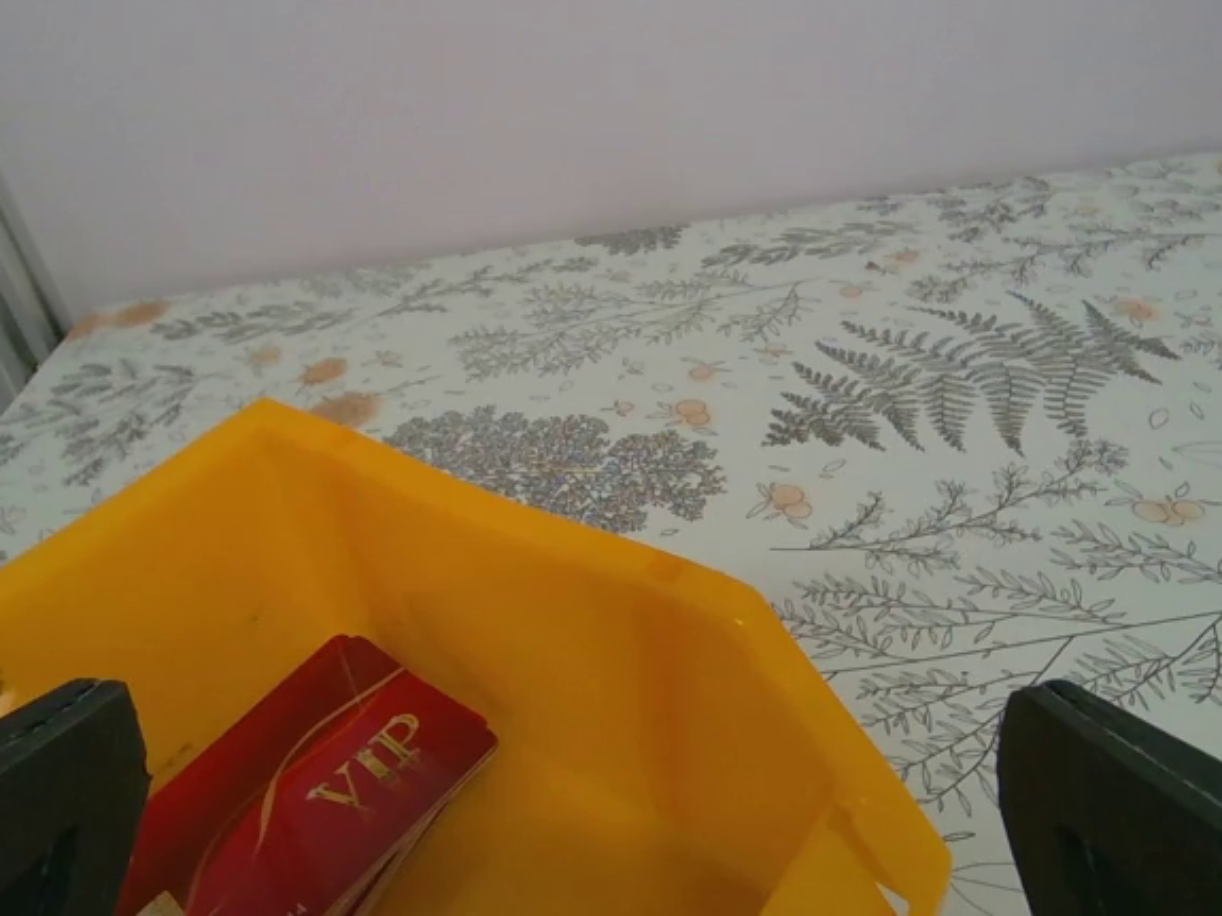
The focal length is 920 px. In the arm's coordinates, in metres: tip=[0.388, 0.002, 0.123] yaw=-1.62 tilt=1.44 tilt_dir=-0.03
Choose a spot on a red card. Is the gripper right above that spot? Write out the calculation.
Red card: at (338, 776)
Going straight down, the gripper lands: below the picture
Error right in the picture ≈ -0.066 m
Error up in the picture ≈ 0.068 m
Picture right, in the arm's axes = (cos(yaw), sin(yaw)) = (cos(-1.62), sin(-1.62)) = (-0.049, -0.999)
Picture up, in the arm's axes = (-sin(yaw), cos(yaw)) = (0.999, -0.049)
Move = error right × picture right + error up × picture up = -0.066 × (-0.049, -0.999) + 0.068 × (0.999, -0.049) = (0.071, 0.063) m
New position = tip + move = (0.388, 0.002) + (0.071, 0.063) = (0.459, 0.065) m
Distance to move = √(0.071² + 0.063²) = 0.095 m
Lined up (within 0.02 m)? 0.095 ≥ 0.02, so no
